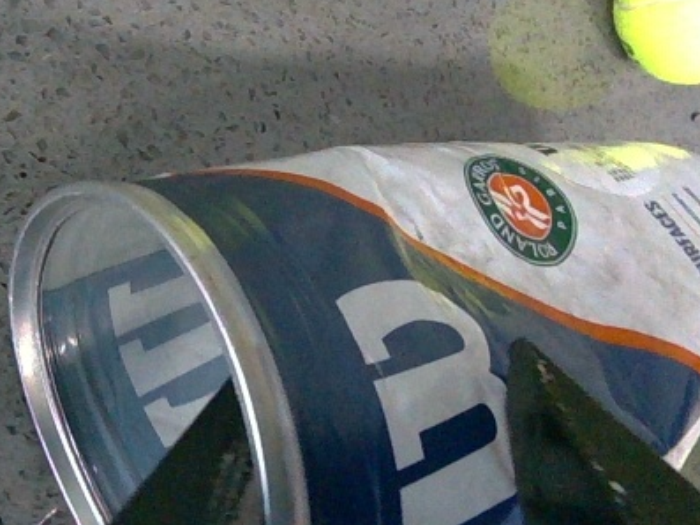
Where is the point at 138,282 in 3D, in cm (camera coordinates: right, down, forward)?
(-3.8, 0.4, 12.6)

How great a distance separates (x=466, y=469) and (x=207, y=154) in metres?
0.091

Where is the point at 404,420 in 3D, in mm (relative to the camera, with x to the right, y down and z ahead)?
(7, 20, 91)

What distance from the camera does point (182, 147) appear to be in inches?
5.90

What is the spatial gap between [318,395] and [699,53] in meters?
0.275

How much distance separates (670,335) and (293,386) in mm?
100

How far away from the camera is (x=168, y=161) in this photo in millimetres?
147

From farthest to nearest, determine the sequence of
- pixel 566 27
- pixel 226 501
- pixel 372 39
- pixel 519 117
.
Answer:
pixel 566 27, pixel 519 117, pixel 372 39, pixel 226 501

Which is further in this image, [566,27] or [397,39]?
[566,27]

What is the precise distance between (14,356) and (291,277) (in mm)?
63

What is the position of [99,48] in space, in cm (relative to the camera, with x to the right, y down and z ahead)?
(-5.0, -4.3, 13.7)

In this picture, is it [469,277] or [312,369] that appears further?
[469,277]

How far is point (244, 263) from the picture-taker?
85 mm

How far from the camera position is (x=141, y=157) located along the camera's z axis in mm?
143

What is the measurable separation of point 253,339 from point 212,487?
16 mm

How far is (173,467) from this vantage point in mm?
75

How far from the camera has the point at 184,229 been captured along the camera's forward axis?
0.085 m

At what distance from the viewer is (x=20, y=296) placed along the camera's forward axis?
12.1cm

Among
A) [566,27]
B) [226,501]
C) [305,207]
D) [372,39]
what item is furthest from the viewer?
[566,27]

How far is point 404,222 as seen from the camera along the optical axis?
0.116 m

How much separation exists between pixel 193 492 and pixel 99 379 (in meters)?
0.063

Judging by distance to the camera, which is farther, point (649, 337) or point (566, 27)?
point (566, 27)

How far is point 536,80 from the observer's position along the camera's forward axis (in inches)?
10.37
